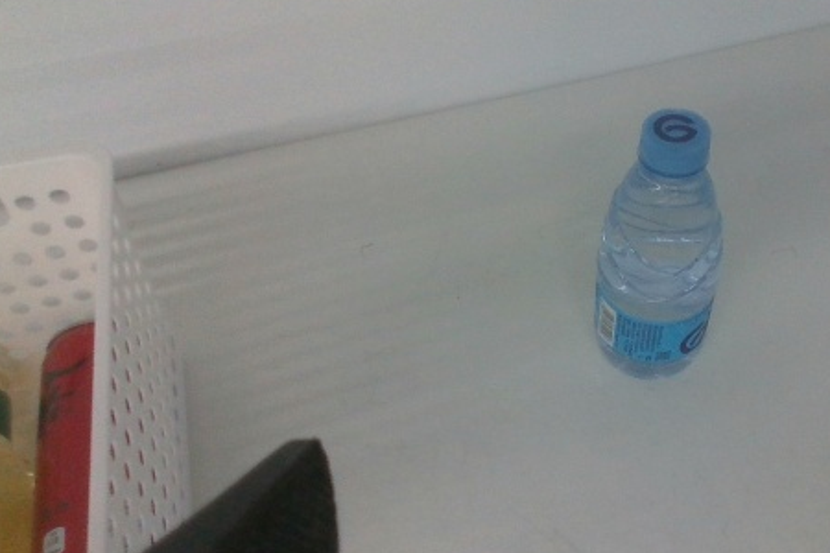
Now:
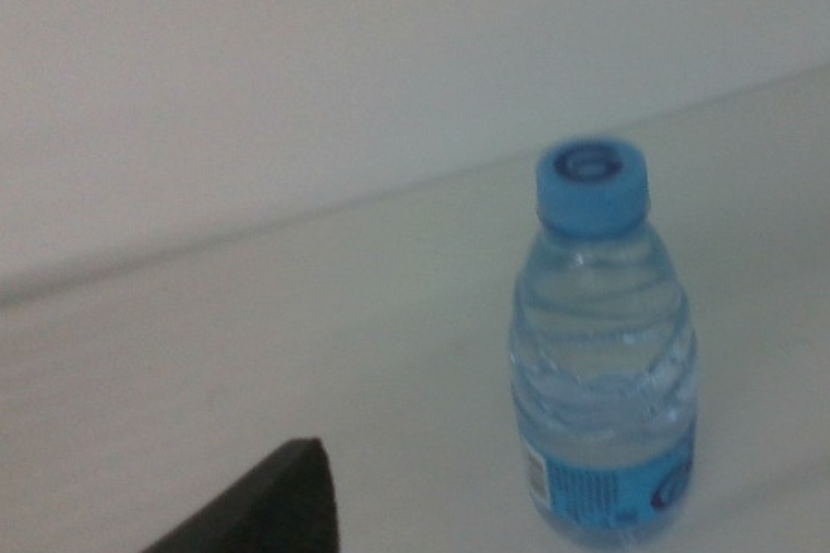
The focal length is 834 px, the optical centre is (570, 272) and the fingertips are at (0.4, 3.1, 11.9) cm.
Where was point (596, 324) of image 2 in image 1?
[663, 227]
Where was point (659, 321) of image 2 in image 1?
[703, 231]
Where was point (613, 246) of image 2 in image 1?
[681, 181]
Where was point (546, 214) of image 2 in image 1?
[644, 157]
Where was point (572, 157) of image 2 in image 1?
[665, 123]
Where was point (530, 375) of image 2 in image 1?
[614, 253]
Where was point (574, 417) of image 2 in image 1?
[640, 285]
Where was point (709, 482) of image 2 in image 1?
[716, 338]
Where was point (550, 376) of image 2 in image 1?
[627, 256]
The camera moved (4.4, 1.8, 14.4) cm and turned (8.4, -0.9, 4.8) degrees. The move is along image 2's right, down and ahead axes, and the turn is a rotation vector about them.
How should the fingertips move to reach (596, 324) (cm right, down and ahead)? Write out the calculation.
In image 1: (663, 227)
Lens distortion: small
With the camera's turn undone = (663, 227) rotated by (-8.4, 0.9, -4.8) degrees = (678, 341)
Disparity in x = 678 - 596 = 82 px
Pixels from centre = 678 - 570 = 108 px
Depth = (focal length · move right - pixels from centre · move ahead) / disparity = (834 · 4.4 - 108 · 14.4) / 82 = (3669.6 - 1555.2) / 82 = 2114.4 / 82 = 25.8 cm
Right of the camera = (x - centre x) · depth / focal length = (596 - 570) · 25.8 / 834 = 0.8 cm
Down from the camera = (y - centre y) · depth / focal length = (324 - 272) · 25.8 / 834 = 1.6 cm
From the fingertips = (right, down, depth) - fingertips = (0.8, 1.6, 25.8) - (0.4, 3.1, 11.9) = (0.4, -1.5, 13.9) cm
Would closing now pinch that exact spot? no
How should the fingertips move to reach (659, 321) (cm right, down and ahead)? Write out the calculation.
In image 1: (703, 231)
Lens distortion: small
With the camera's turn undone = (703, 231) rotated by (-8.4, 0.9, -4.8) degrees = (718, 342)
Disparity in x = 718 - 659 = 59 px
Pixels from centre = 718 - 570 = 148 px
Depth = (focal length · move right - pixels from centre · move ahead) / disparity = (834 · 4.4 - 148 · 14.4) / 59 = (3669.6 - 2131.2) / 59 = 1538.4 / 59 = 26.1 cm
Right of the camera = (x - centre x) · depth / focal length = (659 - 570) · 26.1 / 834 = 2.8 cm
Down from the camera = (y - centre y) · depth / focal length = (321 - 272) · 26.1 / 834 = 1.5 cm
From the fingertips = (right, down, depth) - fingertips = (2.8, 1.5, 26.1) - (0.4, 3.1, 11.9) = (2.4, -1.6, 14.2) cm
Would closing now pinch that exact spot? no
